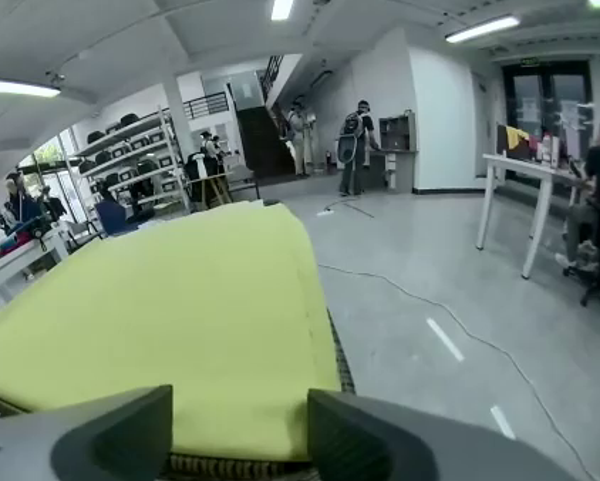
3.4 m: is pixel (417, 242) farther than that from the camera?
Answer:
no
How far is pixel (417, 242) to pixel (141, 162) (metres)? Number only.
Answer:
3.93
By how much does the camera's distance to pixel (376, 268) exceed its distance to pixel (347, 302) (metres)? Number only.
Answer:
0.33
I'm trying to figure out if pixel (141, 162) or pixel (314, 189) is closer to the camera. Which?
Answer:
pixel (141, 162)
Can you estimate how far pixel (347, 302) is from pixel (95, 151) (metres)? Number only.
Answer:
4.53
